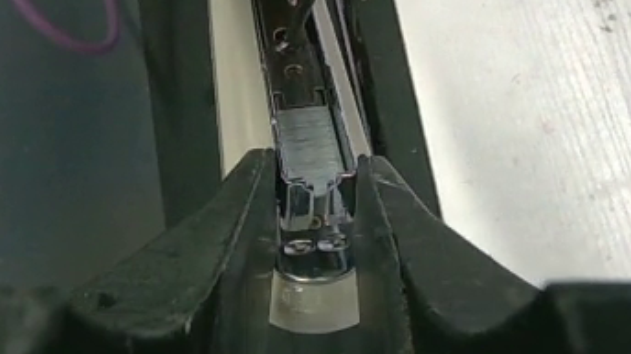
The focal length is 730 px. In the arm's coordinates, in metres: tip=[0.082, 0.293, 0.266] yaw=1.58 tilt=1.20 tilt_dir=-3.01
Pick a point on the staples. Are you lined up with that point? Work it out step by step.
Staples: at (312, 140)
Where the gripper would land if lowered straight down: (315, 169)
Gap right in the image ≈ 0.001 m
Gap up in the image ≈ 0.005 m
Image right, in the arm's axes = (cos(yaw), sin(yaw)) = (cos(1.58), sin(1.58)) = (-0.009, 1.000)
Image up, in the arm's axes = (-sin(yaw), cos(yaw)) = (-1.000, -0.009)
Move = gap right × image right + gap up × image up = 0.001 × (-0.009, 1.000) + 0.005 × (-1.000, -0.009) = (-0.005, 0.001) m
New position = tip + move = (0.082, 0.293) + (-0.005, 0.001) = (0.077, 0.294) m
Distance to move = √((-0.005)² + 0.001²) = 0.005 m
Lined up (within 0.02 m)? 0.005 < 0.02, so yes
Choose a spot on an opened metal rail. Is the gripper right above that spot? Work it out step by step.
Opened metal rail: at (303, 35)
Where the gripper would land if lowered straight down: (315, 169)
Gap right in the image ≈ -0.001 m
Gap up in the image ≈ 0.027 m
Image right, in the arm's axes = (cos(yaw), sin(yaw)) = (cos(1.58), sin(1.58)) = (-0.009, 1.000)
Image up, in the arm's axes = (-sin(yaw), cos(yaw)) = (-1.000, -0.009)
Move = gap right × image right + gap up × image up = -0.001 × (-0.009, 1.000) + 0.027 × (-1.000, -0.009) = (-0.027, -0.001) m
New position = tip + move = (0.082, 0.293) + (-0.027, -0.001) = (0.055, 0.292) m
Distance to move = √((-0.027)² + (-0.001)²) = 0.027 m
Lined up (within 0.02 m)? 0.027 ≥ 0.02, so no
